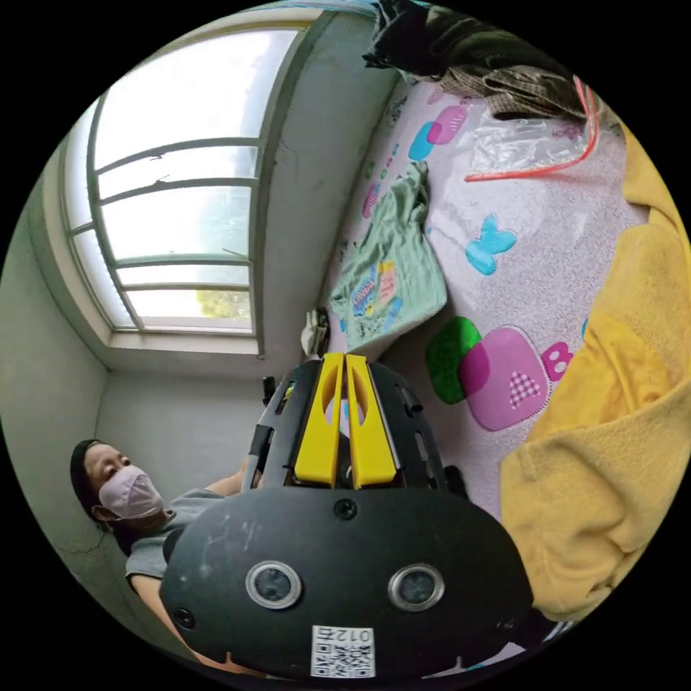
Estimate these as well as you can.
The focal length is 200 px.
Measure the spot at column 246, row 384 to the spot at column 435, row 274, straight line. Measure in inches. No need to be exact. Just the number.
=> 103
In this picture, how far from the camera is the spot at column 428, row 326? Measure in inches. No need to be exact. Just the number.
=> 17
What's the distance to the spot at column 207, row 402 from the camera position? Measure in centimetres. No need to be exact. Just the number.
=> 215
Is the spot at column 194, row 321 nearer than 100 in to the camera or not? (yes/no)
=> Yes.
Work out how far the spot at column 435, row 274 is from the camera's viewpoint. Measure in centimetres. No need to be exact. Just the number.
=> 40
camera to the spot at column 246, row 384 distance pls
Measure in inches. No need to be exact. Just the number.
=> 97
